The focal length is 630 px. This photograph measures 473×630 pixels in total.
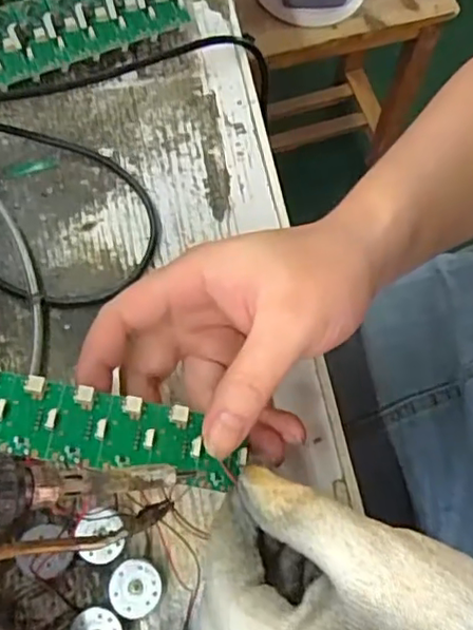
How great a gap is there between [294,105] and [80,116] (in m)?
0.775

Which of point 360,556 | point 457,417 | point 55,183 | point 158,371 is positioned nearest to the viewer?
point 360,556

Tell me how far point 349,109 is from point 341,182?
0.128 meters

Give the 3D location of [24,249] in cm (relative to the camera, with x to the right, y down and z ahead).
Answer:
(-11.7, -3.6, 34.7)

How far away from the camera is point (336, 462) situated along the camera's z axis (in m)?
0.311

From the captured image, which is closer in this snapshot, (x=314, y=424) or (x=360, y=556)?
(x=360, y=556)

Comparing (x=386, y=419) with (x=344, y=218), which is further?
(x=386, y=419)

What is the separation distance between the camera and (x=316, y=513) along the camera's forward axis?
233 mm

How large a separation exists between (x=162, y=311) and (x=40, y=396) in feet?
0.197

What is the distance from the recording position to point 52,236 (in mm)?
354

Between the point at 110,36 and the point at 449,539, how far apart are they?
396mm

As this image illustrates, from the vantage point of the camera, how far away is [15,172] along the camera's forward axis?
1.210ft

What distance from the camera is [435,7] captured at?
0.816 meters

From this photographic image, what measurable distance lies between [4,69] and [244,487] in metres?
0.286

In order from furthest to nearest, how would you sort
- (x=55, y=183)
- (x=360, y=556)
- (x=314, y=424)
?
(x=55, y=183)
(x=314, y=424)
(x=360, y=556)

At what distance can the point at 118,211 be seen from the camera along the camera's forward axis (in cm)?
35.9

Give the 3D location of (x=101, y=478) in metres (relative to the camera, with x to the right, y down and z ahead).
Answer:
(-0.045, 0.055, 0.213)

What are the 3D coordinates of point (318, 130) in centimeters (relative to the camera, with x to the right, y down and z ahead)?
(14.1, -32.1, 108.8)

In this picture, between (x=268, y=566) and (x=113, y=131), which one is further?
(x=113, y=131)

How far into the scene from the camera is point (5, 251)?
350 millimetres

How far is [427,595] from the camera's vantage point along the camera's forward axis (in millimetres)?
213

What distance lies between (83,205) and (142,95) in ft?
0.271

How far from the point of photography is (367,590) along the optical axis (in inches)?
8.52
